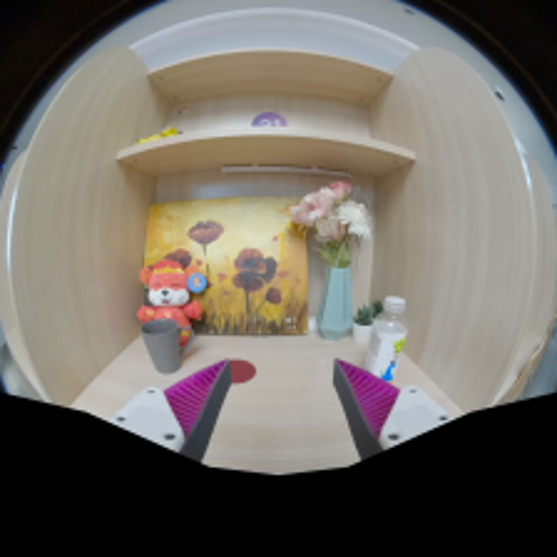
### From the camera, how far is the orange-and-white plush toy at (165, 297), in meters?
About 0.478 meters

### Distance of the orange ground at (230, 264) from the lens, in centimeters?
About 59.9 centimeters

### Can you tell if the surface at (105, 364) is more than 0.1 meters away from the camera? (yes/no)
Yes

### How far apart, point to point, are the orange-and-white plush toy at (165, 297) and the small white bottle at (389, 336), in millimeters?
About 494 millimeters

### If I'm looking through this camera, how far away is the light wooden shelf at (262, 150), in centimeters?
About 47.2 centimeters

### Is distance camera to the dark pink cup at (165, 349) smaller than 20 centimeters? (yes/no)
No

